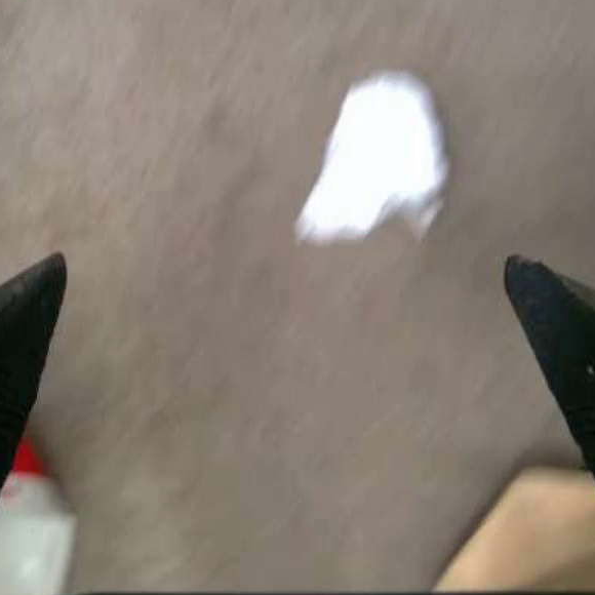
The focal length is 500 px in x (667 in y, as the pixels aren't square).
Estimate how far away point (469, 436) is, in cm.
27.5
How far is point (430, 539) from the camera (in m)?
0.275
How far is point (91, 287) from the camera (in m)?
0.408
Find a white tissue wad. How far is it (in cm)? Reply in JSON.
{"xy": [385, 168], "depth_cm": 31.4}
